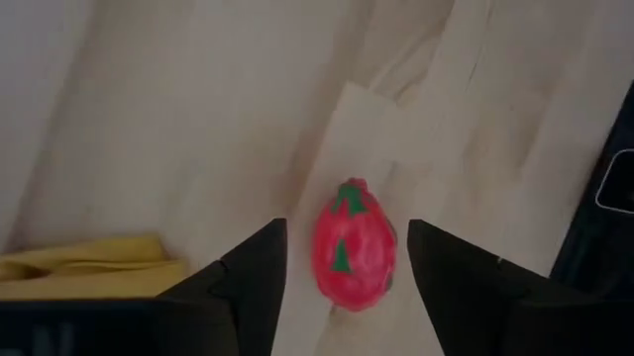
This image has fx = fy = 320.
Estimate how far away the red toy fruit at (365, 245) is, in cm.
16.8
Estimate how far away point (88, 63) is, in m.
0.170
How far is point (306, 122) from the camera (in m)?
0.196
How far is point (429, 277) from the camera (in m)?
0.090
